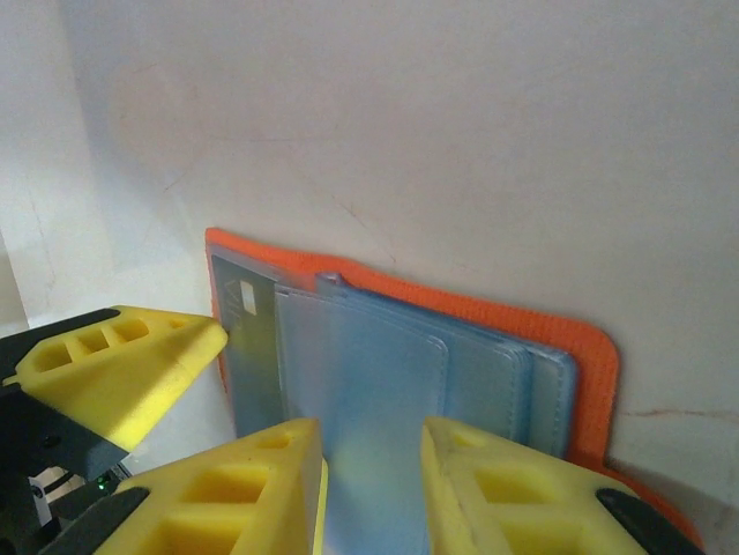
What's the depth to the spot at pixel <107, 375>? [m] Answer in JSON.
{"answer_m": 0.15}
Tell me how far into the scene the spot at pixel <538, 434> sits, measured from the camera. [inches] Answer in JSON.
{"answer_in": 4}
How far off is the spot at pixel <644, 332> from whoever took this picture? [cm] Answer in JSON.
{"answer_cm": 8}
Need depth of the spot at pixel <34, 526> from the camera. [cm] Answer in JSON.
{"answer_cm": 14}
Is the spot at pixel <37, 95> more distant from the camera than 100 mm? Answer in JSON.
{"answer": true}
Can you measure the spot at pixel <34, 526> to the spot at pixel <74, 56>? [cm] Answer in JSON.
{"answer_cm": 21}
